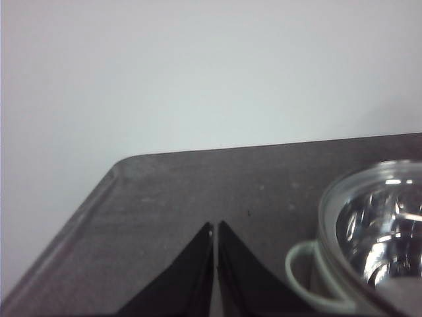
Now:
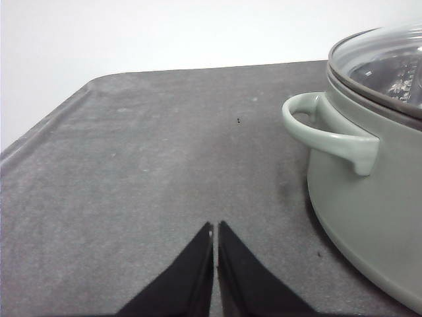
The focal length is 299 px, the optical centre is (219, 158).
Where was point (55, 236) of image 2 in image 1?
out of view
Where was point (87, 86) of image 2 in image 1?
[113, 172]
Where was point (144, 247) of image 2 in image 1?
out of view
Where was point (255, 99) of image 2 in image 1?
[262, 187]
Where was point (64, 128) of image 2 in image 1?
[97, 222]
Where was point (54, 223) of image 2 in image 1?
out of view
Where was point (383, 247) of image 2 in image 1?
out of view
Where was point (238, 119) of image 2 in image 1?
[248, 211]
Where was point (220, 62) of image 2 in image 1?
[230, 144]
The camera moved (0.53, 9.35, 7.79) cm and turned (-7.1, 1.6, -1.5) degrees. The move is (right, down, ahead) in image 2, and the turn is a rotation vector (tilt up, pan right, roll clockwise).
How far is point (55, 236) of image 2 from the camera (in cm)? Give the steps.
Match in image 1: out of view, so can't triangulate
Depth by eye ~ 29.5 cm
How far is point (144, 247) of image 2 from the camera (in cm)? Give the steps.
Match in image 1: out of view, so can't triangulate
Depth by eye ~ 27.6 cm
